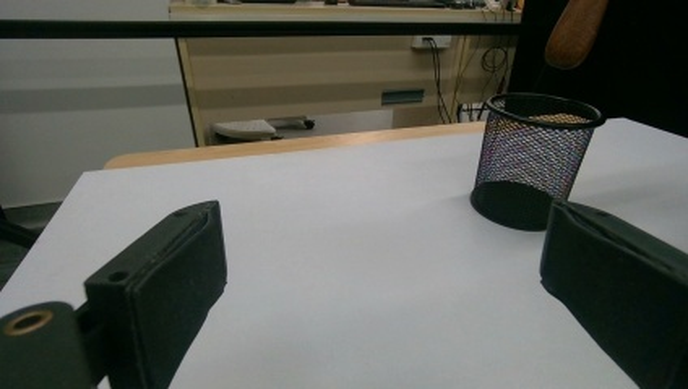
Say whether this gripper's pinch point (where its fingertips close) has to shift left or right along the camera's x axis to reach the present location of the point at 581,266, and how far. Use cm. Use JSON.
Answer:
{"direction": "right", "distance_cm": 4.3}

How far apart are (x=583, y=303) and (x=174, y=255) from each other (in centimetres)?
8.9

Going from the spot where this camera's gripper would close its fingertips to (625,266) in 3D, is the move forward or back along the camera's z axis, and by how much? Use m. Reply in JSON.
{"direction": "back", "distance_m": 0.045}

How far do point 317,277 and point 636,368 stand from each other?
195 mm

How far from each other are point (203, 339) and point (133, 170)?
10.01 inches

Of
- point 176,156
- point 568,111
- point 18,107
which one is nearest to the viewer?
point 568,111

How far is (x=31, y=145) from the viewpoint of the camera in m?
1.165

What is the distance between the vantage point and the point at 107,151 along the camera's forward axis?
1263 millimetres

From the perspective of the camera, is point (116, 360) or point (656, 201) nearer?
point (116, 360)

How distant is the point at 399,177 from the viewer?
1.265 feet

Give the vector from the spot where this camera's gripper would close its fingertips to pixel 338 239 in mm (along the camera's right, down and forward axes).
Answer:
(-14, 30, 173)

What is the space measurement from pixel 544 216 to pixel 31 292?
0.382m

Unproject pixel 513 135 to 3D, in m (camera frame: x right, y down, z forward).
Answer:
(0.135, -0.046, 0.276)

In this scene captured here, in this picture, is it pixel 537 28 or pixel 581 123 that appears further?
pixel 537 28

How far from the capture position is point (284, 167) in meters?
0.396

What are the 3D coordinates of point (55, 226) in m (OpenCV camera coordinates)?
(-0.237, 0.027, 0.288)

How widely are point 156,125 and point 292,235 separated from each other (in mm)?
1226

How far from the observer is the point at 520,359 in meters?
0.194

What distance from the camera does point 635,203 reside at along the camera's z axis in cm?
35.0

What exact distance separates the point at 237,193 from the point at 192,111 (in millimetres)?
1123

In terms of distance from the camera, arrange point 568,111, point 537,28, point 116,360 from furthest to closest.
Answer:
1. point 537,28
2. point 568,111
3. point 116,360

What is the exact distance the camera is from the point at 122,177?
36.5 cm

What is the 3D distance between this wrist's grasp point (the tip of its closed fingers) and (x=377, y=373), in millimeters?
114

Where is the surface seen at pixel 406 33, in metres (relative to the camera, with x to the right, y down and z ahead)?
(0.213, -0.539, 1.173)

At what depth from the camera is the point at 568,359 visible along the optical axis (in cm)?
19.5

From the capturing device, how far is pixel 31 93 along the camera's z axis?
3.639 feet

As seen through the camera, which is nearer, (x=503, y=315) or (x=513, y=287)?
(x=503, y=315)
